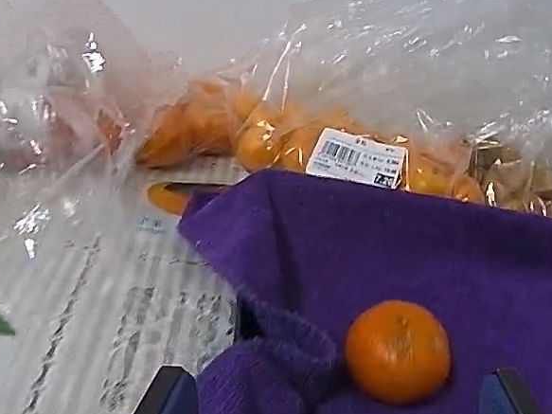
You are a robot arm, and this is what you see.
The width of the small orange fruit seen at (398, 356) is 3.9 centimetres.
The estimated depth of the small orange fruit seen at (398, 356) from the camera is 20.9 centimetres.
